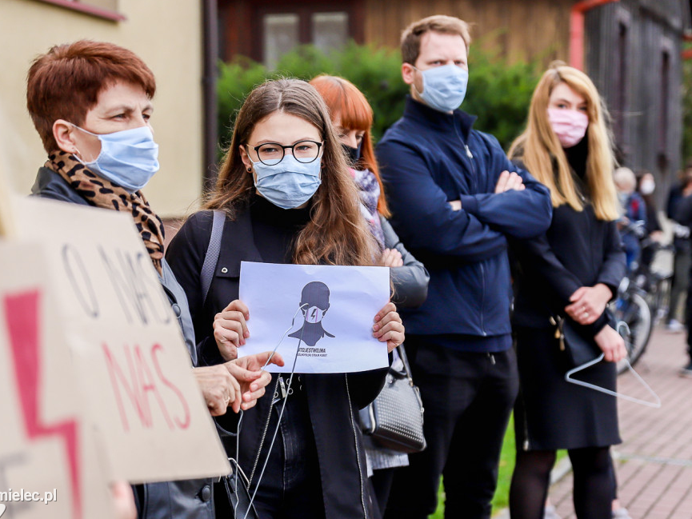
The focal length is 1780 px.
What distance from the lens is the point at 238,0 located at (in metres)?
29.8

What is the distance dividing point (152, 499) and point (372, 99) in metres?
18.4

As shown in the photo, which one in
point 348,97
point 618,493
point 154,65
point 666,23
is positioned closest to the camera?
point 348,97

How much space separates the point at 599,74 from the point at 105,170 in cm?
2539

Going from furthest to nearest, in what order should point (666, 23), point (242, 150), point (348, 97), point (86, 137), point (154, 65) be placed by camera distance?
point (666, 23), point (154, 65), point (348, 97), point (242, 150), point (86, 137)

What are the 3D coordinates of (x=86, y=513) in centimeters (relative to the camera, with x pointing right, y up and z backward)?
(-29, -28, -196)

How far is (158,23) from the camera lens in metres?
15.4

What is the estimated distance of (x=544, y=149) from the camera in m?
7.74

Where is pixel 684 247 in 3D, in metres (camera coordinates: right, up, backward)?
(4.58, 0.16, -24.09)

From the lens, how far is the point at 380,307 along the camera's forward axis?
485 centimetres

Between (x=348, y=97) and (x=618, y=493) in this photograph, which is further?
(x=618, y=493)

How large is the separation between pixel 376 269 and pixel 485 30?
78.4 ft

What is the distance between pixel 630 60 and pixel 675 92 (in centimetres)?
864

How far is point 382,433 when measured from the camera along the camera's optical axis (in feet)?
18.6

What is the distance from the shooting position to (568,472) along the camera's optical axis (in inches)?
440

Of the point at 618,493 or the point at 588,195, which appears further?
the point at 618,493

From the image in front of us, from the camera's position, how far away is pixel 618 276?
7.57 m

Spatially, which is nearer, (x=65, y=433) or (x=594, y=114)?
(x=65, y=433)

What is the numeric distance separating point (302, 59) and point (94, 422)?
847 inches

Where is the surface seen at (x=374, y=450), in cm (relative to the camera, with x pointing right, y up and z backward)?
(9, -64, -594)

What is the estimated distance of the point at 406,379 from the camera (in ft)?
20.1

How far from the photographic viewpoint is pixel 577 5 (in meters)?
27.4

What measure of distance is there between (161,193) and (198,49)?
167 centimetres
